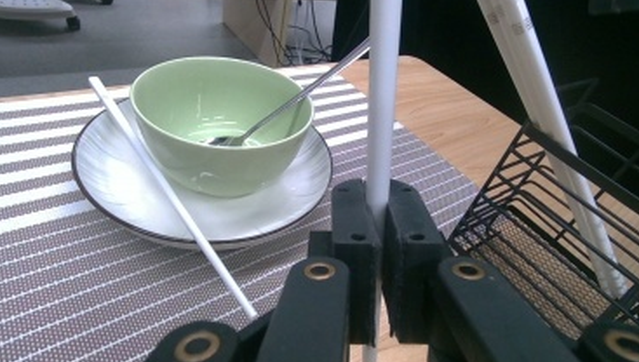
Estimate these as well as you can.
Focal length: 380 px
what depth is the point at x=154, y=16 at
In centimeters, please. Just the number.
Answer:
187.7
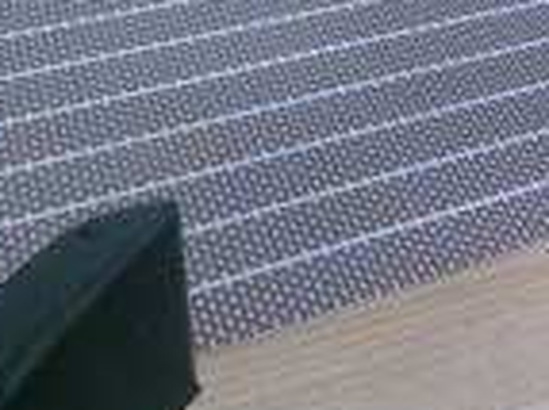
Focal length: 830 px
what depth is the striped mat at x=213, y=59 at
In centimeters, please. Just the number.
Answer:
19.1
